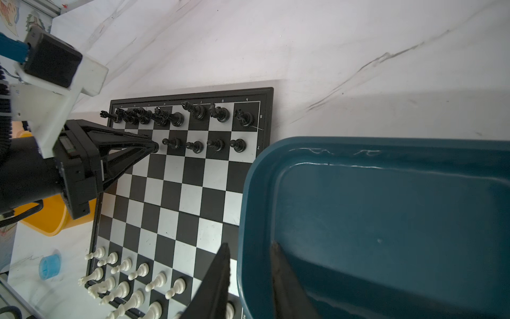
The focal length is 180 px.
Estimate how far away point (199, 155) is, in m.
0.245
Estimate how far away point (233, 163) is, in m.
0.224
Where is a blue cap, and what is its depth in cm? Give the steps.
Location: (49, 265)
Endpoints: (46, 256), (52, 276)
Apparent size = √((52 − 46)² + (276 − 256)²) = 21 px
Real size ≈ 4.2 cm
Distance from the camera = focal length × real size / apparent size = 180 × 4.2 / 21 = 36.0 cm
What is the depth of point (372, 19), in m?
0.197
